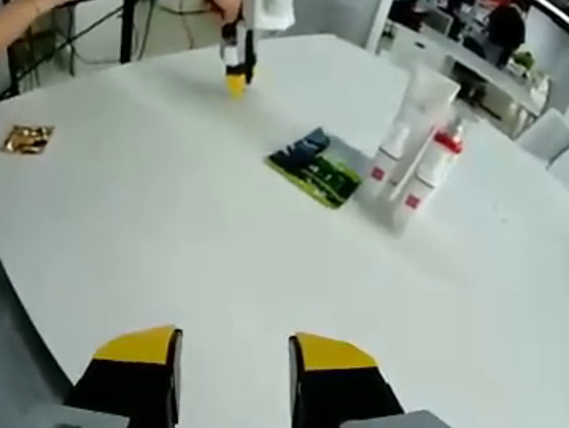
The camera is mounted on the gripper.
[INFO] sensor-to-spot at pixel (96, 56) distance: 169.6 centimeters
[INFO] proximity winner the spot at pixel (119, 317) vs the spot at pixel (461, 255): the spot at pixel (119, 317)
[INFO] the spot at pixel (428, 72) distance to camera: 34.0 centimeters
[INFO] the spot at pixel (264, 182) depth (from camera): 40.1 centimeters
[INFO] more remote of the spot at pixel (444, 389) and the spot at pixel (37, 91): the spot at pixel (37, 91)
